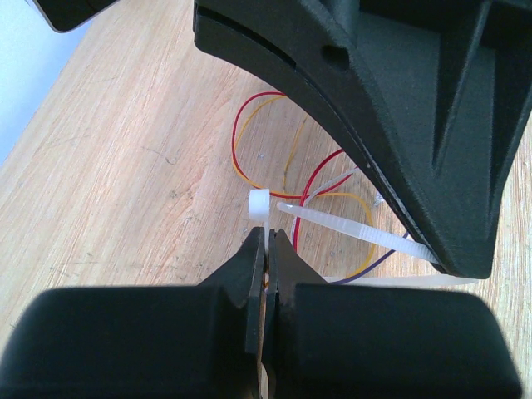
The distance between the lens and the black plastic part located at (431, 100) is 4 inches.
